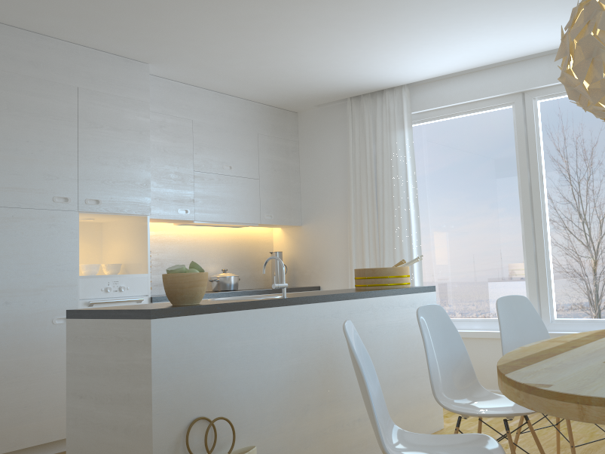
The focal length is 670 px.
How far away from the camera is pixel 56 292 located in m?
4.37

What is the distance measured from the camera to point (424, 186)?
19.4 feet

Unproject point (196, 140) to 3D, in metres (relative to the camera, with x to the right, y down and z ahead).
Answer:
(-0.90, -0.73, 5.66)

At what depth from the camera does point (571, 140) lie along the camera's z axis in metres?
5.09

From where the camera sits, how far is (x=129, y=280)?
4823 millimetres

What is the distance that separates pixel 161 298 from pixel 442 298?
7.80ft

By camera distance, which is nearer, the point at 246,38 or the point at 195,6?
the point at 195,6

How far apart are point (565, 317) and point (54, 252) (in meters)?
3.73

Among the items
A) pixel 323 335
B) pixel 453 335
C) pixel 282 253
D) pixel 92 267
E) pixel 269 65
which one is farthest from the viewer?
pixel 282 253

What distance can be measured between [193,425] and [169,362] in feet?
0.98

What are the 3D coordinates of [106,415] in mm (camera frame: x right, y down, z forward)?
(-819, 789, 2867)

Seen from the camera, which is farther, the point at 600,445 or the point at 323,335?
the point at 600,445

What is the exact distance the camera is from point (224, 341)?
9.87 feet

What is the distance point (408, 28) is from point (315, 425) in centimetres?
266

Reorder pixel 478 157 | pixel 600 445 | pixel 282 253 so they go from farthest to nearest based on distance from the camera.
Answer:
pixel 282 253 > pixel 478 157 > pixel 600 445

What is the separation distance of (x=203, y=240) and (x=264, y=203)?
65 cm

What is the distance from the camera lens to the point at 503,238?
542 cm

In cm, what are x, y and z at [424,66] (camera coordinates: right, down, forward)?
(99, -130, 534)

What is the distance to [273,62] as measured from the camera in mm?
5138

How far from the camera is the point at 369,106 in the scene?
6130 millimetres

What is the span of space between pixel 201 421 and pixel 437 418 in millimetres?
2095

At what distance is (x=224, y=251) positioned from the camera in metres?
6.36

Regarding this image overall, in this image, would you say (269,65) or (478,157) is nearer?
(269,65)
